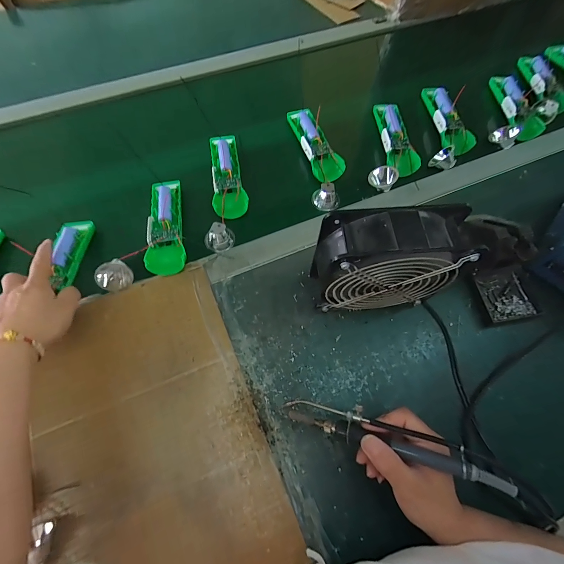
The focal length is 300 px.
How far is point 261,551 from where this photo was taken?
28.8 cm

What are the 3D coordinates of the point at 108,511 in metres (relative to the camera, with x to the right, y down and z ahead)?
(-0.169, 0.224, 0.296)

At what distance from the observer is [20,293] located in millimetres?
309

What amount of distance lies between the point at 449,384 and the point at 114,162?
2.262 ft

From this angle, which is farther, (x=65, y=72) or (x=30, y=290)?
(x=65, y=72)

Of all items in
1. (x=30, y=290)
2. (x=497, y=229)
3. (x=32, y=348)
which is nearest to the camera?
(x=32, y=348)

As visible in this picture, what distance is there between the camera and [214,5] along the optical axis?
0.646m

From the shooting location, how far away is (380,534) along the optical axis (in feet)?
0.979

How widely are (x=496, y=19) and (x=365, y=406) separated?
0.763 metres

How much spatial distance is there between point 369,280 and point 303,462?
20.7cm

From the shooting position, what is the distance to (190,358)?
36.2cm

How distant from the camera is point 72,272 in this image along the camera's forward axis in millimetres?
381

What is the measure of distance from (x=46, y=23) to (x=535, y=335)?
3.411 feet

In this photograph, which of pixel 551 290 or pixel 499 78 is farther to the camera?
pixel 499 78

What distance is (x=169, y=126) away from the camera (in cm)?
57.5

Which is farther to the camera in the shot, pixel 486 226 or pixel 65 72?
pixel 65 72

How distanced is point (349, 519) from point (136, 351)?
0.962 ft

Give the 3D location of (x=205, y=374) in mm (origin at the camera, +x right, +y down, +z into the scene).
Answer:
(-90, 108, 355)

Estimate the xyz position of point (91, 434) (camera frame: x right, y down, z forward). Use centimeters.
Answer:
(-20.3, 16.3, 32.3)

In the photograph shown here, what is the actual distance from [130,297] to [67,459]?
0.181m

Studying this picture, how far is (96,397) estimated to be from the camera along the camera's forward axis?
1.105 ft

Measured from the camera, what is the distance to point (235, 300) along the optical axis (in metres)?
0.401

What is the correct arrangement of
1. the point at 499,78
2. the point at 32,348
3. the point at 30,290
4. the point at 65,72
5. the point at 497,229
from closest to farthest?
the point at 32,348 < the point at 30,290 < the point at 497,229 < the point at 499,78 < the point at 65,72
